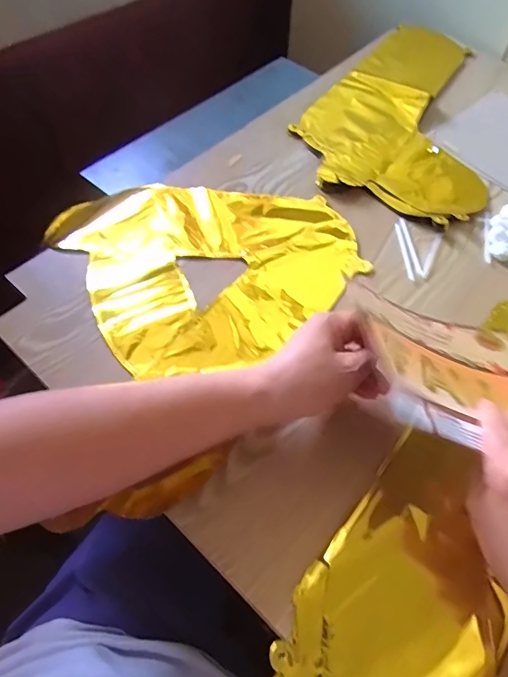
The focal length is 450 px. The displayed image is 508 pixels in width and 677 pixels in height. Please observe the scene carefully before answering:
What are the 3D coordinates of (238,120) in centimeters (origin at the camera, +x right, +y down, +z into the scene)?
(-2.4, -33.2, 69.2)

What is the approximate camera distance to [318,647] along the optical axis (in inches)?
11.87

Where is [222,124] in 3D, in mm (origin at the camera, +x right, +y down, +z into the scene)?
(-47, -319, 677)

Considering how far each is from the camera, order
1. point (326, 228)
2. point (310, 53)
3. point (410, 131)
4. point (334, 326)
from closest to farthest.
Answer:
1. point (334, 326)
2. point (326, 228)
3. point (410, 131)
4. point (310, 53)

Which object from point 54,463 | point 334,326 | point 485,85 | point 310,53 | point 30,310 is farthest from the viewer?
point 310,53

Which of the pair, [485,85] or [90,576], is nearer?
[90,576]

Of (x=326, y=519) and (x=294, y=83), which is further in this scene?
(x=294, y=83)

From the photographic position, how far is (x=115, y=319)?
442 millimetres

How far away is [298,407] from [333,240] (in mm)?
243

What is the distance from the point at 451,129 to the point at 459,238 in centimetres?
21.2

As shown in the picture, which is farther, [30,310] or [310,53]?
[310,53]

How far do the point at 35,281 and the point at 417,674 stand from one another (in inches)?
18.09

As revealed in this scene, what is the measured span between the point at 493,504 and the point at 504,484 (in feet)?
0.051

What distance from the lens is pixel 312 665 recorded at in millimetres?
296

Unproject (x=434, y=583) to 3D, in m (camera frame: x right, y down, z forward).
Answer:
(0.128, 0.173, 0.320)

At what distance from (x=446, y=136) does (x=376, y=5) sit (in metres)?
0.597

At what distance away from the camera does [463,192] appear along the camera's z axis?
0.557 metres

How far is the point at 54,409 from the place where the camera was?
27.4 centimetres

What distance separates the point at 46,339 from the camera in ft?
1.403

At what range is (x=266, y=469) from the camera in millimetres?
371

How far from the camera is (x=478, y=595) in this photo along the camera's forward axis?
316 mm

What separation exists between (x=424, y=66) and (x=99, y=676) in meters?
0.870

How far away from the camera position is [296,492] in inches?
14.26
